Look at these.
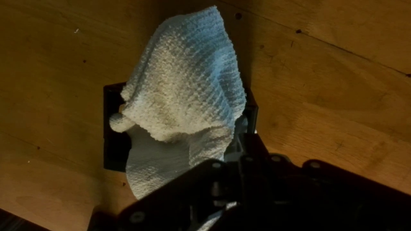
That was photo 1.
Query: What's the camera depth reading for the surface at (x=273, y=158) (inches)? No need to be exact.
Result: Its depth is about 5 inches.
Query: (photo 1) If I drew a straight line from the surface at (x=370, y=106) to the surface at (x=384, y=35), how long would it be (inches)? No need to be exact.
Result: Just about 3 inches.
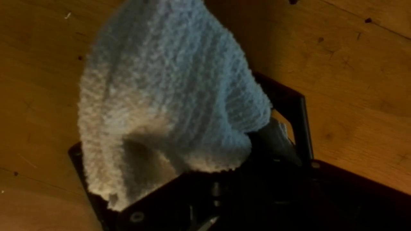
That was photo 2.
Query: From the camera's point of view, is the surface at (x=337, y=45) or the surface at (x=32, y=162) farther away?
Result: Probably the surface at (x=32, y=162).
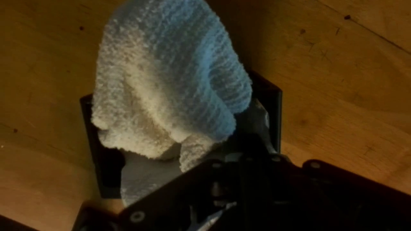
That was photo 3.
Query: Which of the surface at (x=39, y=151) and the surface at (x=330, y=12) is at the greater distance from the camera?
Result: The surface at (x=39, y=151) is farther.
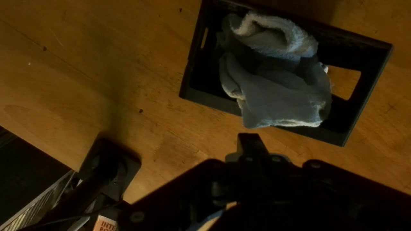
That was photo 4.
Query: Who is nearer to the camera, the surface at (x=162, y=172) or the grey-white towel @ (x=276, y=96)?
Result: The grey-white towel @ (x=276, y=96) is nearer the lens.
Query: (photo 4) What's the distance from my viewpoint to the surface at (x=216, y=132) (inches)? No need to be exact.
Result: It's roughly 13 inches from the lens.
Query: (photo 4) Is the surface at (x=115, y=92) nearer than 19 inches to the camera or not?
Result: Yes
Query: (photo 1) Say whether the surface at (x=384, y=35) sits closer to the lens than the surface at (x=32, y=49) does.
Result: Yes
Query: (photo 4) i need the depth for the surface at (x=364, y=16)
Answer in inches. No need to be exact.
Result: Close to 11 inches.
